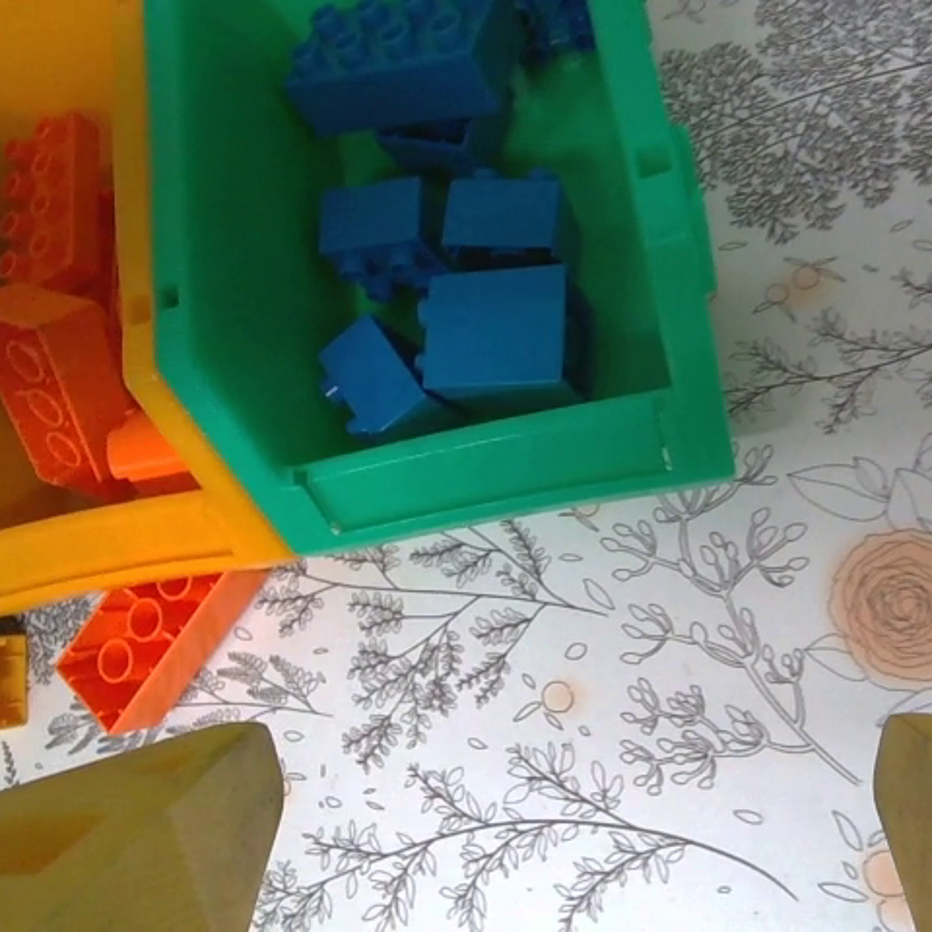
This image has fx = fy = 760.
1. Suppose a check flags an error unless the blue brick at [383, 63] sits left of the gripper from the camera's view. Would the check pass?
yes
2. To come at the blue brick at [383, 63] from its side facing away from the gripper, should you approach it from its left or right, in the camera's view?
left
